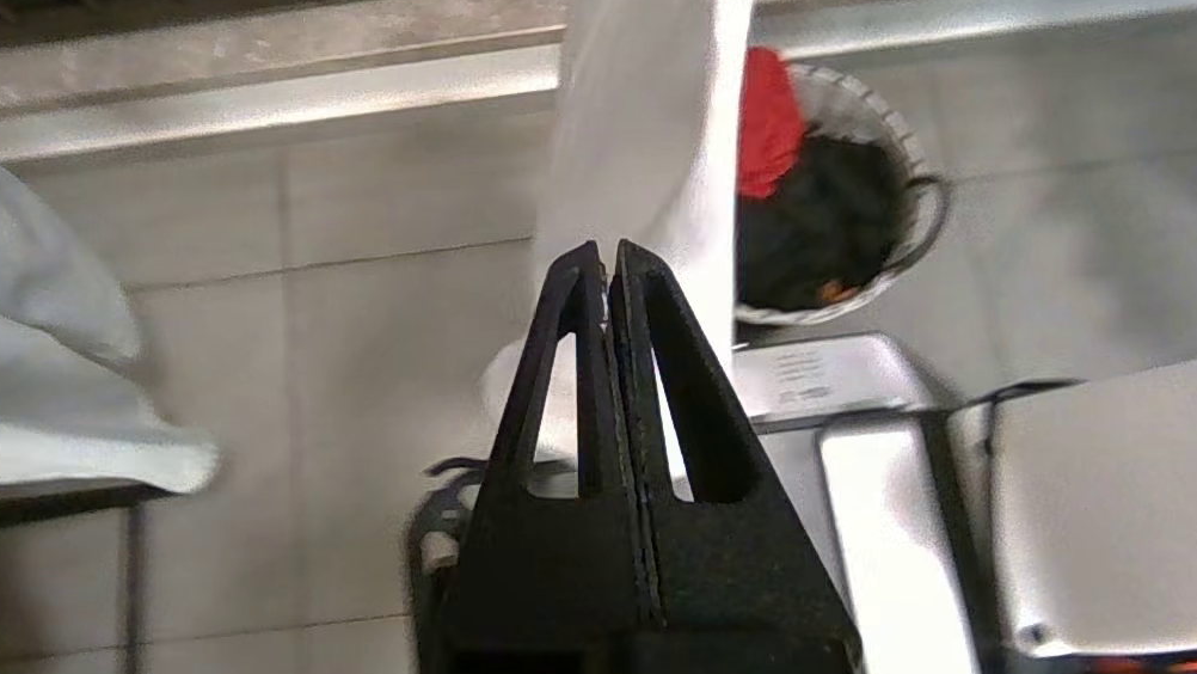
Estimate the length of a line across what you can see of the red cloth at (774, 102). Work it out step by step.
True span: about 18.3 cm
Endpoints: (769, 194), (777, 51)
Apparent span = sqrt((777 - 769)^2 + (194 - 51)^2) = 143 px
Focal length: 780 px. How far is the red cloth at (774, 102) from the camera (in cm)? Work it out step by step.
Depth = focal length * true span / apparent span = 780 * 18.3 / 143 = 99.8 cm
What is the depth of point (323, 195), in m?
1.411
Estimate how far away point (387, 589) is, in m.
1.195
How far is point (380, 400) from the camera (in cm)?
129.3
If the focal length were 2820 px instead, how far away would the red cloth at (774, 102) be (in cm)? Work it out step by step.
Depth = focal length * true span / apparent span = 2820 * 18.3 / 143 = 360.9 cm
